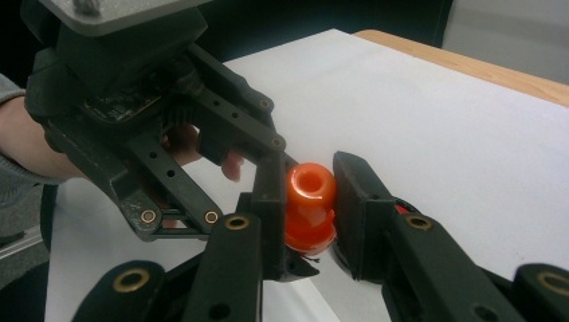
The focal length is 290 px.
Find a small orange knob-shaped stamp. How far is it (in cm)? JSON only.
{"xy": [310, 183], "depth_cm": 9.8}
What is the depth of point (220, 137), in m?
0.14
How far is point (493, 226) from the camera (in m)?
0.21
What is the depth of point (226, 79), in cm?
14.1
